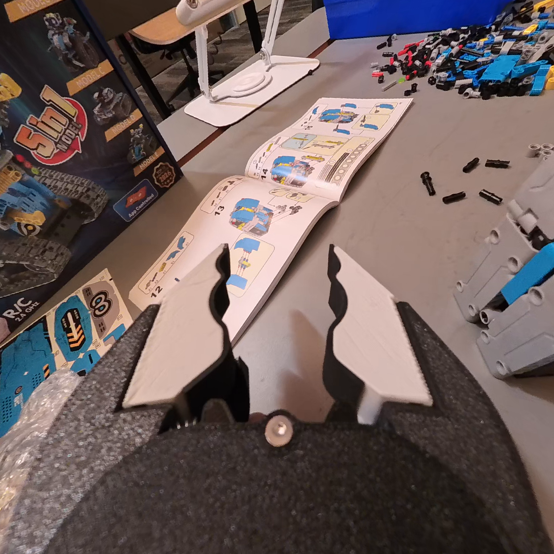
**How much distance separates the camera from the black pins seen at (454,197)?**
19.8 cm

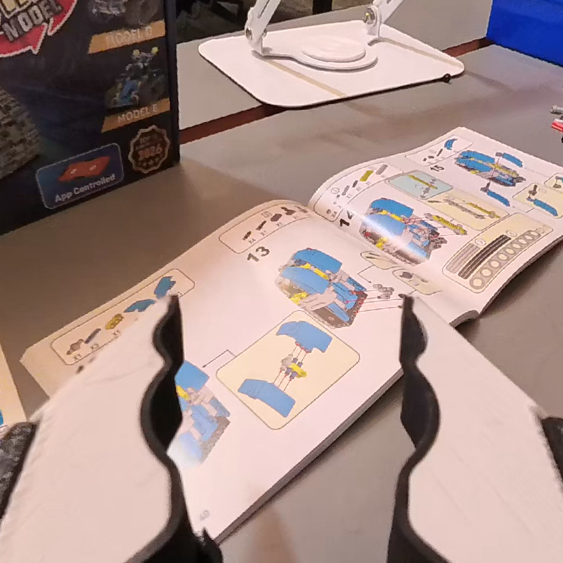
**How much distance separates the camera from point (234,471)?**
18.7 cm

